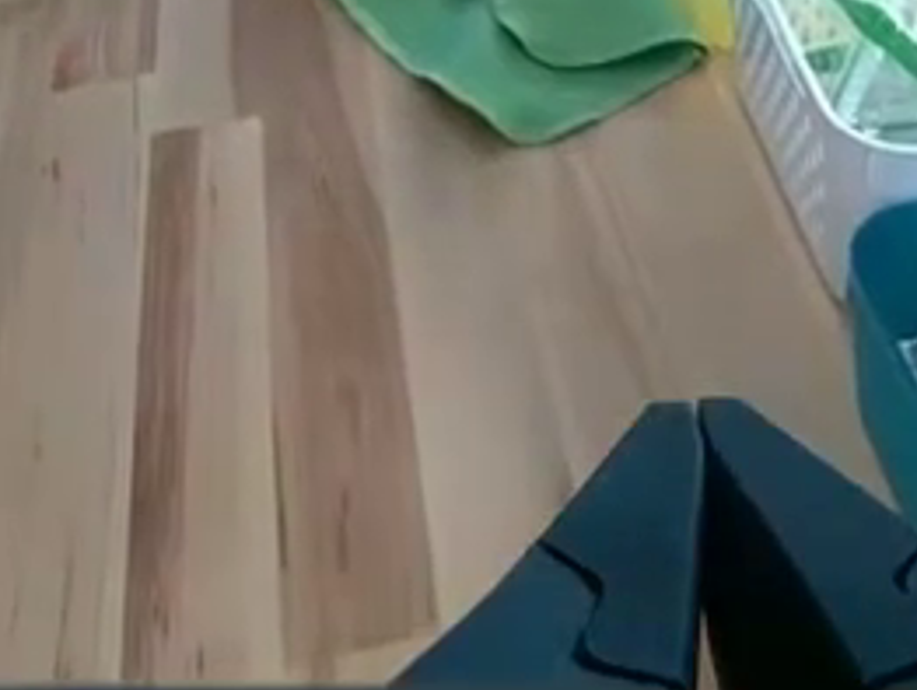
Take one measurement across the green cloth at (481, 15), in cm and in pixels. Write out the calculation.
Actual span ≈ 14.2 cm
Edges: (351, 15), (680, 15)
Span in pixels = 680 − 351 = 329 px
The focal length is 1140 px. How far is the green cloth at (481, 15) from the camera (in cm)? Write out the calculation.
Distance = focal length × actual span ÷ span in pixels = 1140 × 14.2 ÷ 329 = 49.2 cm
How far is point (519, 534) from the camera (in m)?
0.328
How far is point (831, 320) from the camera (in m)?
0.371
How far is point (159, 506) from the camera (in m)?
0.341
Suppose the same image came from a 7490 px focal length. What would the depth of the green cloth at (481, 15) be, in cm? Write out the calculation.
Distance = focal length × actual span ÷ span in pixels = 7490 × 14.2 ÷ 329 = 323.3 cm
